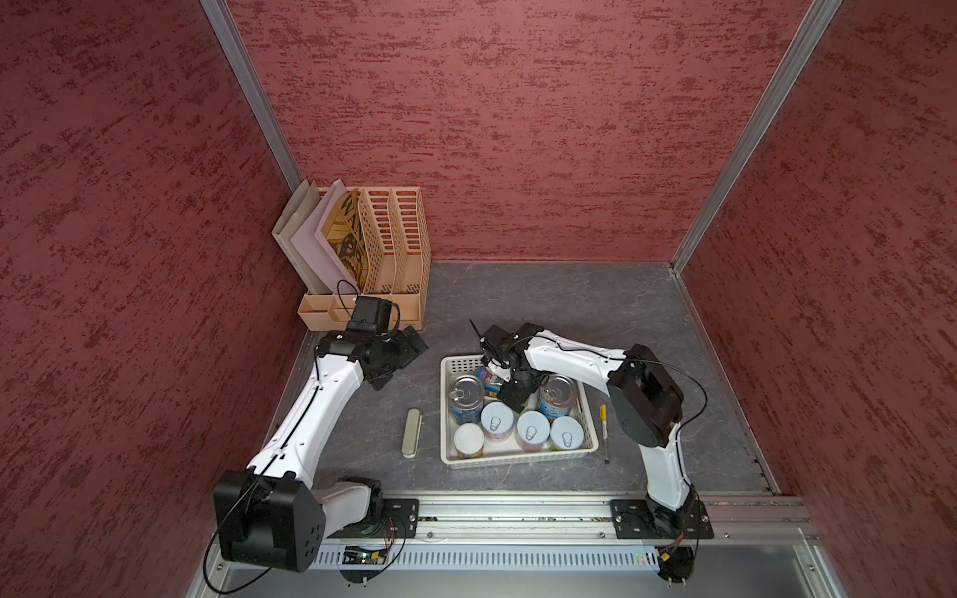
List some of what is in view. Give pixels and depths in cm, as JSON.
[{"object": "small pink can back", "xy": [533, 427], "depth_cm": 81.9}, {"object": "small green can", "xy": [567, 434], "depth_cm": 81.1}, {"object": "short yellow can white lid", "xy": [469, 439], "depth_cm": 79.0}, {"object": "beige oblong case", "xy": [412, 436], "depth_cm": 83.0}]
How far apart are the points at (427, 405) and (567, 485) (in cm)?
37.9
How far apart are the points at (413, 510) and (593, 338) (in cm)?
62.8
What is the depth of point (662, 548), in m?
0.74
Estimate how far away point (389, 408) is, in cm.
90.7
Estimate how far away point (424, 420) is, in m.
0.89
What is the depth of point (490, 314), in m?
1.10
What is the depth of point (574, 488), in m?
0.80
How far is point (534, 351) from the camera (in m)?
0.65
